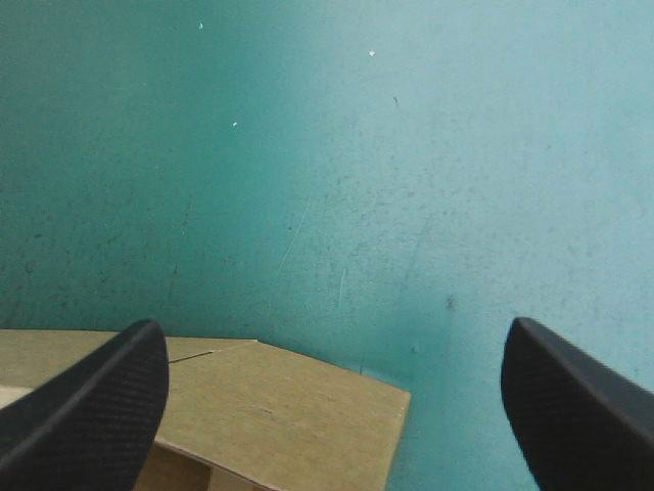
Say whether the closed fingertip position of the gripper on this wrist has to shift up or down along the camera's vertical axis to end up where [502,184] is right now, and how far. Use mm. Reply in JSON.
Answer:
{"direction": "up", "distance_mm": 57}

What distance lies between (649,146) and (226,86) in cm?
29.2

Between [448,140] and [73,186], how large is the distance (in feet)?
0.92

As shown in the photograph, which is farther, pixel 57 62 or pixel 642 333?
pixel 57 62

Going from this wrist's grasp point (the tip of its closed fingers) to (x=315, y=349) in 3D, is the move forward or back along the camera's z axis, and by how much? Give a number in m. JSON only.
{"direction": "forward", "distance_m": 0.216}

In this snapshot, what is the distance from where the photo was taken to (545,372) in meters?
0.10

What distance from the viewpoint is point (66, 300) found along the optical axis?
1.227ft

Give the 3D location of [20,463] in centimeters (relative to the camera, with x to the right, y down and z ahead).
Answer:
(-4.1, 3.2, 6.8)

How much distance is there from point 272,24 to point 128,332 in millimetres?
327

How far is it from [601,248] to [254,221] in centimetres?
22.7

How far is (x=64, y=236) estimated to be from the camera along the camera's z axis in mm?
383

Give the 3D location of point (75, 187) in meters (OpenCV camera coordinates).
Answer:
(-0.192, -0.026, 0.389)

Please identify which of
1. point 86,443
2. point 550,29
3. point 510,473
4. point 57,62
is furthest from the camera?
point 57,62

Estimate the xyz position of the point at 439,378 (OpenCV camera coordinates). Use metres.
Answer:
(0.072, 0.100, 0.321)

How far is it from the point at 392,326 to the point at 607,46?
235mm

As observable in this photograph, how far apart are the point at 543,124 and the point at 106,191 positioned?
31.6 cm

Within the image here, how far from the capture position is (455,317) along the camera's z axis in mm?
326

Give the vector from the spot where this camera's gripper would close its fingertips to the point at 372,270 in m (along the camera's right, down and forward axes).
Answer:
(0.030, 0.001, 0.218)

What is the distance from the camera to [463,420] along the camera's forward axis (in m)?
0.31

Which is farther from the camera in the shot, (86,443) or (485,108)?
(485,108)

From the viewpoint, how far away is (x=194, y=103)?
1.262ft

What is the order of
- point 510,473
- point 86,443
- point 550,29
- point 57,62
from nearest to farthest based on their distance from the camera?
1. point 86,443
2. point 510,473
3. point 550,29
4. point 57,62

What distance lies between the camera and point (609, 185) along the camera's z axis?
32.3cm

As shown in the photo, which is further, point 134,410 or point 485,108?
point 485,108

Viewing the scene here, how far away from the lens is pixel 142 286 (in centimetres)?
36.6

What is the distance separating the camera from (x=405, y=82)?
35.9 centimetres

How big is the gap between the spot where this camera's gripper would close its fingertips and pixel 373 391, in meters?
0.18
